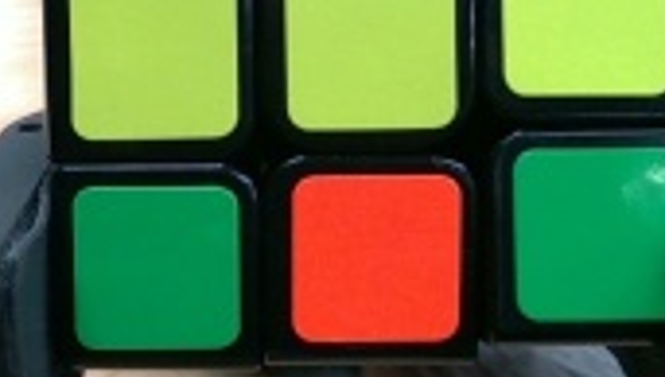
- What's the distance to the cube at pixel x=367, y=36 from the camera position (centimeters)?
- The camera is 8.1 cm from the cube at pixel x=367, y=36.
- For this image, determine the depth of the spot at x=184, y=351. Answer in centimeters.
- The camera is 8.5 cm from the spot at x=184, y=351.
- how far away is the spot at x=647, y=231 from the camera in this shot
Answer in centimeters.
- It's about 8.5 cm away.
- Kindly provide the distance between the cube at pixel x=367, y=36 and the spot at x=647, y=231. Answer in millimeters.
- 33 mm or so.
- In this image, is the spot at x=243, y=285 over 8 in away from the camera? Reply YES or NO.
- NO.
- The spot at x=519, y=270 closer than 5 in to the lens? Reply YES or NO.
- YES.
